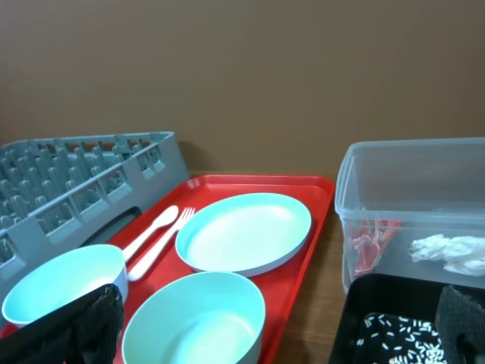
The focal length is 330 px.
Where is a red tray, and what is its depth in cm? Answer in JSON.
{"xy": [207, 188], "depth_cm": 61.7}
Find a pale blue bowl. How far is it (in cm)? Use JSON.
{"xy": [196, 324], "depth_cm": 32.5}
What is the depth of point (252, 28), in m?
0.554
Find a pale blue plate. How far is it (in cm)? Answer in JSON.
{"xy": [244, 236], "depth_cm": 45.4}
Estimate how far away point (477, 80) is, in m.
0.493
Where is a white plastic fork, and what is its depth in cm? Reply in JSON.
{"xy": [142, 266], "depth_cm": 42.0}
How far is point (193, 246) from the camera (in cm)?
44.6
